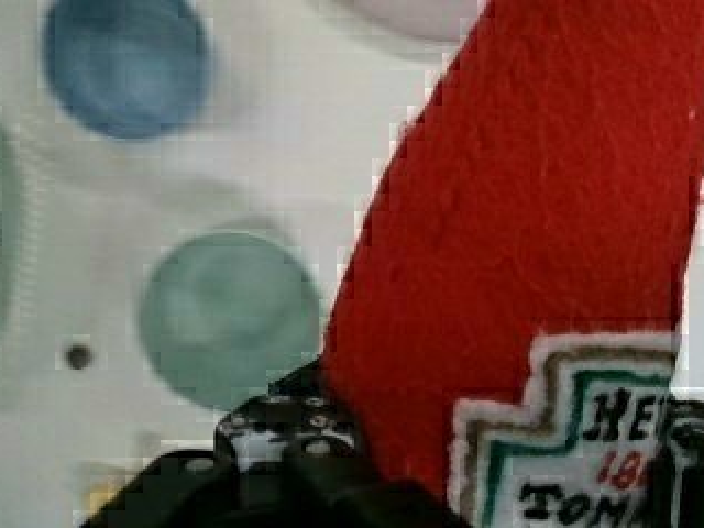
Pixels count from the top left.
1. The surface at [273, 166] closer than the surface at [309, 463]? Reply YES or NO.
NO
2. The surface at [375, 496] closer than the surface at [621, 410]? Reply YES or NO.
YES
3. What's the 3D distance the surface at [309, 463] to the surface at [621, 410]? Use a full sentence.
The distance from the surface at [309, 463] to the surface at [621, 410] is 5.4 centimetres.
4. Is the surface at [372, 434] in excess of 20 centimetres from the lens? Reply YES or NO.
NO
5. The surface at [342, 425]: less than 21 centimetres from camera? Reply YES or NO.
YES
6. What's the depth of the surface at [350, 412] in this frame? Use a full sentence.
The distance from the camera to the surface at [350, 412] comes out to 12.4 centimetres.
